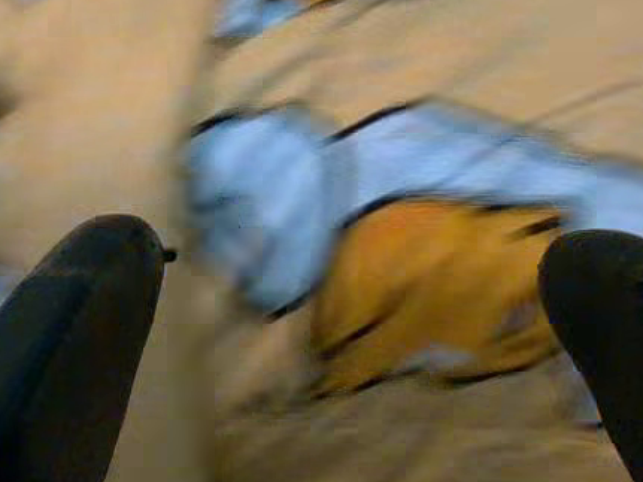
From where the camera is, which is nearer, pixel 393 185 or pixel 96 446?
pixel 96 446

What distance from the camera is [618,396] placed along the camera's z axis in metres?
0.09

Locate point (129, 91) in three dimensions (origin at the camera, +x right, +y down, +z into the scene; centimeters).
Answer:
(-10.8, -8.3, 32.9)

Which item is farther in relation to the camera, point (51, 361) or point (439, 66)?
point (439, 66)

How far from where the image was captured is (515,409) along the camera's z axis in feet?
1.19

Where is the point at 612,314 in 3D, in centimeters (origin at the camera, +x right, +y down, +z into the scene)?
(4.0, 1.0, 8.5)

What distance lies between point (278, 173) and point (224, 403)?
14.6 centimetres

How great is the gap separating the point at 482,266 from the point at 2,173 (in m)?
0.26

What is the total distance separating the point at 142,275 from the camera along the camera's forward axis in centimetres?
9.5

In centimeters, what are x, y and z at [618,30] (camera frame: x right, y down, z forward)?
(18.5, -13.1, 37.1)

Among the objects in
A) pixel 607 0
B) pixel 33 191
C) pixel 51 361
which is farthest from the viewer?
pixel 607 0

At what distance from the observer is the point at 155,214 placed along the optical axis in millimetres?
318

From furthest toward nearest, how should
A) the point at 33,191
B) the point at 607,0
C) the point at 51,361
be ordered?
the point at 607,0
the point at 33,191
the point at 51,361

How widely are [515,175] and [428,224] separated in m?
0.05

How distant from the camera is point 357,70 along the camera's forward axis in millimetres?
348

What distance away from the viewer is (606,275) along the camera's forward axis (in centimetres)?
8.6

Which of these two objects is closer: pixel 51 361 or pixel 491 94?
pixel 51 361

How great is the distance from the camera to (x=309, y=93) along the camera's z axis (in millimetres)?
340

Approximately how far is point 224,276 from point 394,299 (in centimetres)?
9.1

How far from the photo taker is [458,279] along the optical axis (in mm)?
316

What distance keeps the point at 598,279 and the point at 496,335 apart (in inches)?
9.91

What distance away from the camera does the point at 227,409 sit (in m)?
0.38

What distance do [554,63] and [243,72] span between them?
183mm
